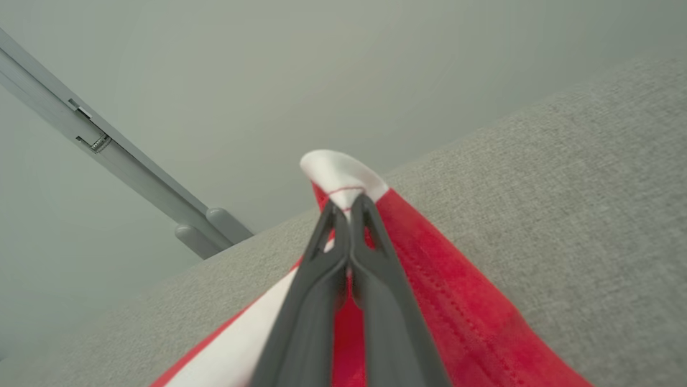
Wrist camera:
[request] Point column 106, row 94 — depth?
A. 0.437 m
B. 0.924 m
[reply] A. 0.437 m
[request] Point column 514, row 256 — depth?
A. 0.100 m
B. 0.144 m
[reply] B. 0.144 m
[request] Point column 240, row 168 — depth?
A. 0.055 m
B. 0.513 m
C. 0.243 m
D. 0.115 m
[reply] B. 0.513 m
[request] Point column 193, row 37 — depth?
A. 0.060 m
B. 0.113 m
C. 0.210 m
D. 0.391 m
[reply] D. 0.391 m
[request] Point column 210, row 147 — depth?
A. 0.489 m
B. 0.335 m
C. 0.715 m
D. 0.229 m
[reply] A. 0.489 m
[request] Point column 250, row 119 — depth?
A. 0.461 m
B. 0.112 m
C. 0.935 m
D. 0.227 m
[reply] A. 0.461 m
